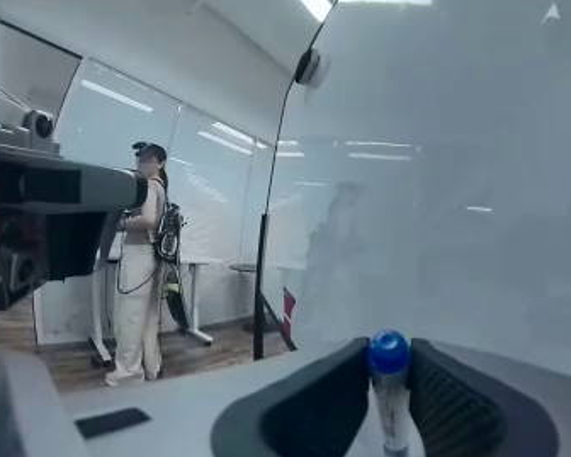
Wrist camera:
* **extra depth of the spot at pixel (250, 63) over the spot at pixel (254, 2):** 0.8 m.
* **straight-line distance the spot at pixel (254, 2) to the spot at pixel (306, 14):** 0.6 m.
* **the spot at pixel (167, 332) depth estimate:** 2.7 m.
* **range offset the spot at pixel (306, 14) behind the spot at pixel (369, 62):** 2.0 m.
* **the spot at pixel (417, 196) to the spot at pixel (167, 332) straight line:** 3.1 m.
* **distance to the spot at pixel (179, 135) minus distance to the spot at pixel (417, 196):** 2.6 m.
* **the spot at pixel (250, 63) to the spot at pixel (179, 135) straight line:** 1.3 m.
